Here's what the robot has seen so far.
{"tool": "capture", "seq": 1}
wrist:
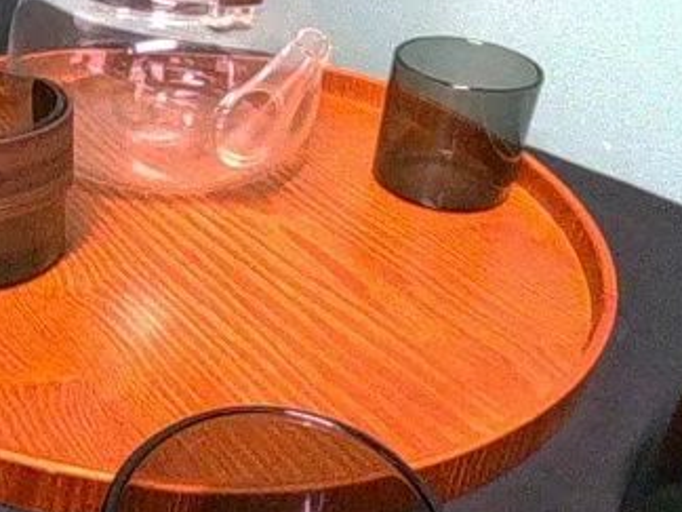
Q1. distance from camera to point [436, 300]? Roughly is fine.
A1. approximately 33 cm

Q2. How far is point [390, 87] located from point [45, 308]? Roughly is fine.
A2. approximately 19 cm

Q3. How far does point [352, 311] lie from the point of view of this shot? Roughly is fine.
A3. approximately 31 cm

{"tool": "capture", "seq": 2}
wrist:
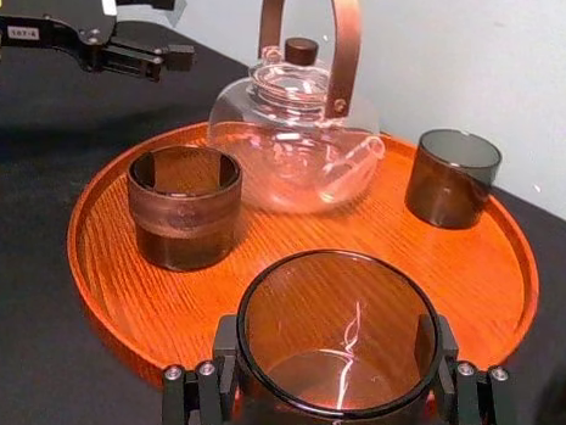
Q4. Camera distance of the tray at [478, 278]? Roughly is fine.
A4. approximately 34 cm

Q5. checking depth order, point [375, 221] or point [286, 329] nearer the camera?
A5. point [286, 329]

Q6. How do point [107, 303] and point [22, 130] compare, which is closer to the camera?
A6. point [107, 303]

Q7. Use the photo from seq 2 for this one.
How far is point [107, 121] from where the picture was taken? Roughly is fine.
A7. approximately 51 cm

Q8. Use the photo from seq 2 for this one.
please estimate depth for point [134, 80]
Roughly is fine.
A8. approximately 60 cm

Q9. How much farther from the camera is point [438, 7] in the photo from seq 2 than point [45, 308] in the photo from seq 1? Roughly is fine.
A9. 17 cm

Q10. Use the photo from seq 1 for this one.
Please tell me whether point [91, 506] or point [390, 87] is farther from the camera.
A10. point [390, 87]

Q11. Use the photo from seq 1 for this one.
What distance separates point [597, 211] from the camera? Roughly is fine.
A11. approximately 42 cm

